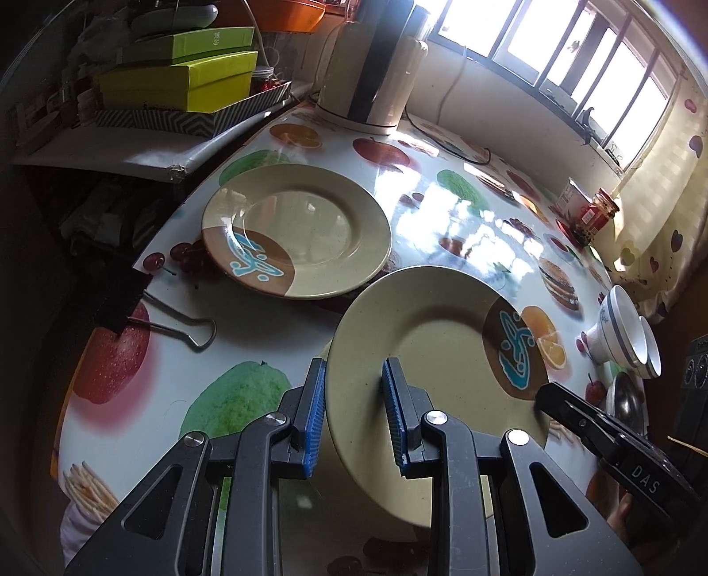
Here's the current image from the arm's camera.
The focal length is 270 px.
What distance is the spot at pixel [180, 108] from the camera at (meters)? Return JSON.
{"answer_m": 0.235}
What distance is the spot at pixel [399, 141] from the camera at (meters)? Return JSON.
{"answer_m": 0.379}
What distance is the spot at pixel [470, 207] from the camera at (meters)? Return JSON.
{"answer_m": 0.320}
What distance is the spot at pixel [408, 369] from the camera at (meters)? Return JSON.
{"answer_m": 0.133}
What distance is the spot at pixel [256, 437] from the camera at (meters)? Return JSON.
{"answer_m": 0.068}
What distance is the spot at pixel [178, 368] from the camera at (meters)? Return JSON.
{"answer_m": 0.133}
